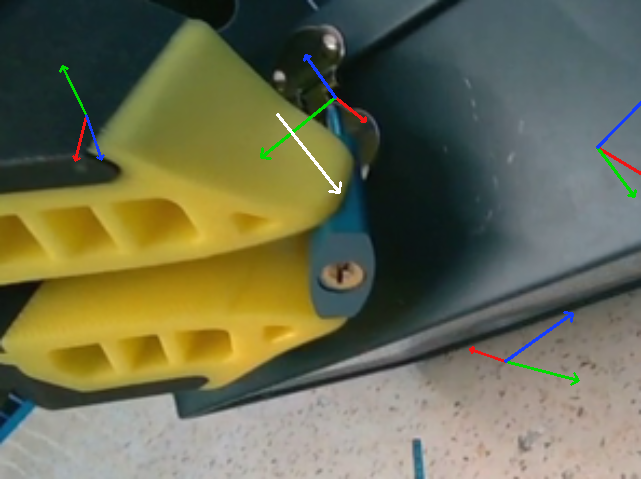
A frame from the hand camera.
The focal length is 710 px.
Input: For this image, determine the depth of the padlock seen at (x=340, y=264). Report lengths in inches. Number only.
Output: 5.0
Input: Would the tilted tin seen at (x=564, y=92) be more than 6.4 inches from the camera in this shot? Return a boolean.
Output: false
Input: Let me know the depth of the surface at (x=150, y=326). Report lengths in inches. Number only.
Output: 5.4
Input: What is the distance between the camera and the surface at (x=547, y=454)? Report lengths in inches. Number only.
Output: 8.3
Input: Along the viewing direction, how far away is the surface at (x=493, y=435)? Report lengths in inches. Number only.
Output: 9.2
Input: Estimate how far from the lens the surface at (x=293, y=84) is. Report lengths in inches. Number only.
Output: 6.4
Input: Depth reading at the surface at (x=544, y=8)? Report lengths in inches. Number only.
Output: 4.9
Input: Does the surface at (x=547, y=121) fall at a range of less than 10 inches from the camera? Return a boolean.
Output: true
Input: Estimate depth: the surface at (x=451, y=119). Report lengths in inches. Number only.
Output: 5.5
